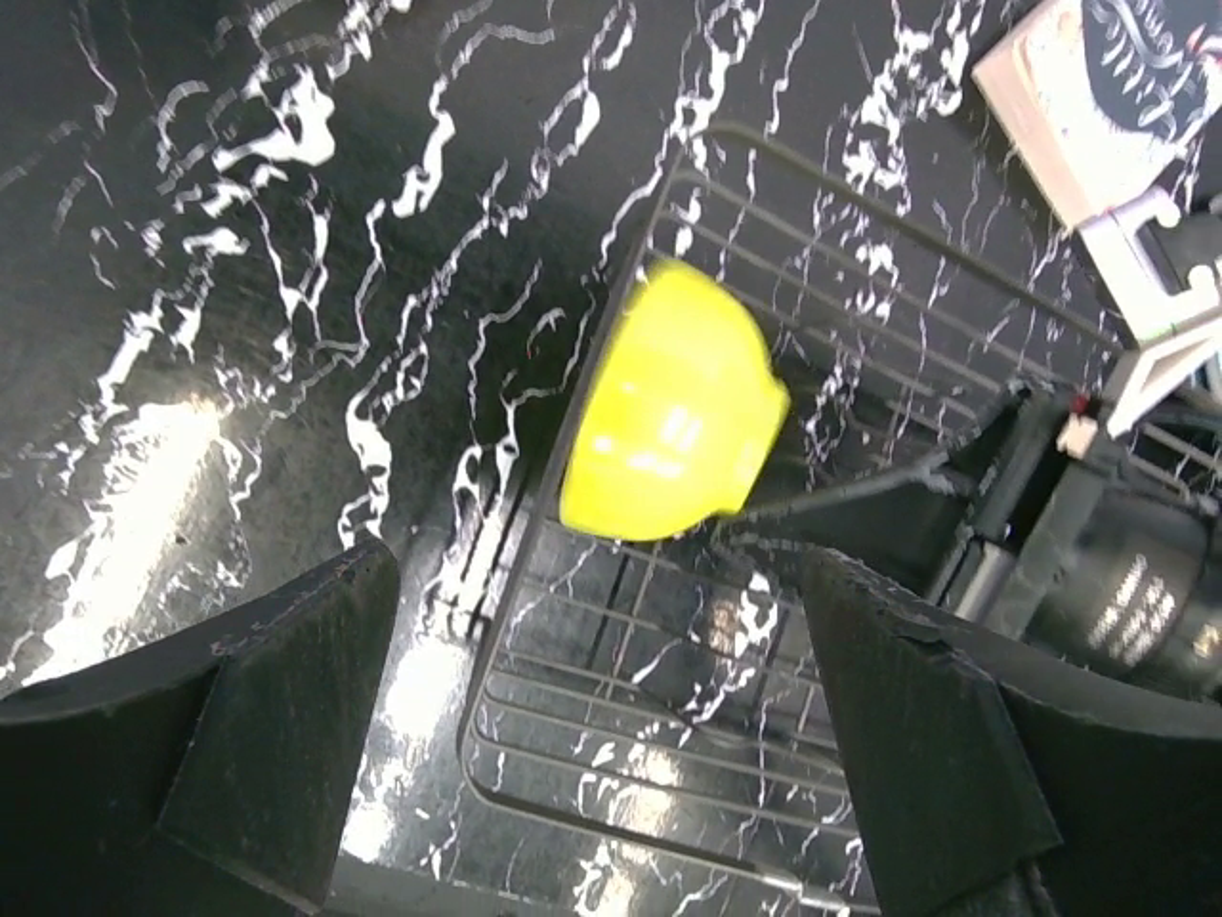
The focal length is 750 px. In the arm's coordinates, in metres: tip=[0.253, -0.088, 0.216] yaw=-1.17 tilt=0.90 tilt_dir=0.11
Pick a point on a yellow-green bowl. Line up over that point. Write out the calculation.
Yellow-green bowl: pixel (684, 409)
Where the gripper would land: (455, 498)
Offset right in the picture ≈ 0.059 m
Offset up in the picture ≈ 0.037 m
Picture right, in the arm's axes = (cos(yaw), sin(yaw)) = (cos(-1.17), sin(-1.17)) = (0.390, -0.921)
Picture up, in the arm's axes = (-sin(yaw), cos(yaw)) = (0.921, 0.390)
Move = offset right × picture right + offset up × picture up = 0.059 × (0.390, -0.921) + 0.037 × (0.921, 0.390) = (0.057, -0.040) m
Target = tip + move = (0.253, -0.088) + (0.057, -0.040) = (0.310, -0.128) m
Length of the move = √(0.057² + (-0.040)²) = 0.070 m
Already lined up (within 0.02 m)? 0.070 ≥ 0.02, so no
